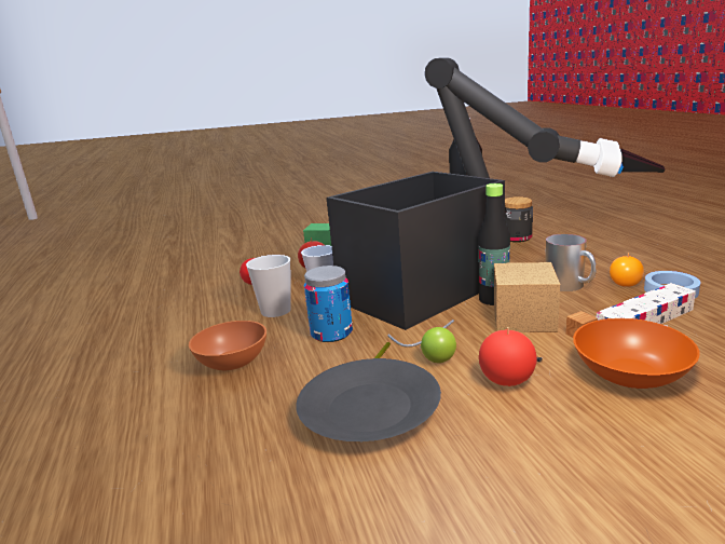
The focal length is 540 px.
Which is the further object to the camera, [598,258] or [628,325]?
[598,258]

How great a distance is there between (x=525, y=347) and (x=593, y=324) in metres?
0.162

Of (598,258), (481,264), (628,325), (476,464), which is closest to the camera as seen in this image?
(476,464)

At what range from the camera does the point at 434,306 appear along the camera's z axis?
1.020m

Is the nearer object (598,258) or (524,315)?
(524,315)

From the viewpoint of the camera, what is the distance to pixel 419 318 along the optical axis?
3.281 feet

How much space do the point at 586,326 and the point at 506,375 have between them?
181mm

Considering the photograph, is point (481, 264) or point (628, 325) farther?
point (481, 264)

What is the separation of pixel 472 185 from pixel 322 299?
43.2cm

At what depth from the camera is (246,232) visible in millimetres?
1687

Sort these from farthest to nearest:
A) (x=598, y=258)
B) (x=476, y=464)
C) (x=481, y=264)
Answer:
(x=598, y=258) → (x=481, y=264) → (x=476, y=464)

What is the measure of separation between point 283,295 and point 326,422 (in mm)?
390

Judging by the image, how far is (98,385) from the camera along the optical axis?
2.962ft

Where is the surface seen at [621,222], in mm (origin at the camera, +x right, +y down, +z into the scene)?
(731, -139, 1476)

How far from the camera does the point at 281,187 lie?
2307 mm

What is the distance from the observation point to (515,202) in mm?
1368

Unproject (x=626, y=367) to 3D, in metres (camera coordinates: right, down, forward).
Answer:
(0.398, 0.144, 0.790)

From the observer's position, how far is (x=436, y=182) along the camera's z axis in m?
1.217

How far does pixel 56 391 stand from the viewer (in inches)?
35.43

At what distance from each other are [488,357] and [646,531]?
0.295 meters

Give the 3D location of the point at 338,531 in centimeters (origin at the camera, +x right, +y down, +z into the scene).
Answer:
(-2.5, 27.0, 57.0)

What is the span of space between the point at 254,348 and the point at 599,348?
54.7 centimetres

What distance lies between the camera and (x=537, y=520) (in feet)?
1.807
